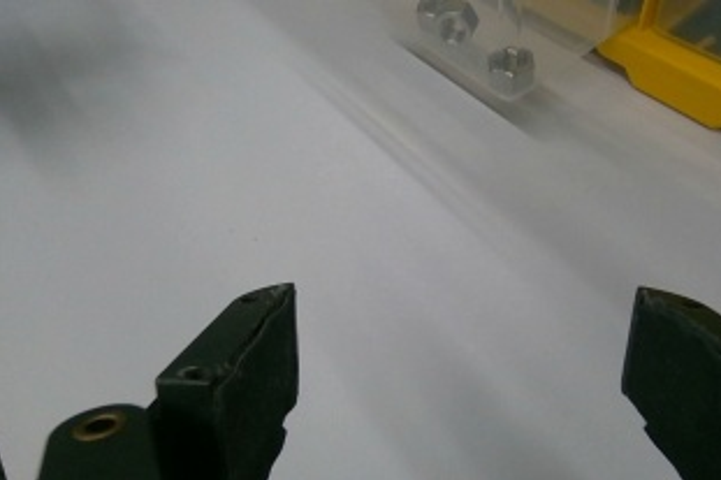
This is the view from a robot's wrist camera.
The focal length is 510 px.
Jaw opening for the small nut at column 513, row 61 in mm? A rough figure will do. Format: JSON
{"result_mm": 21}

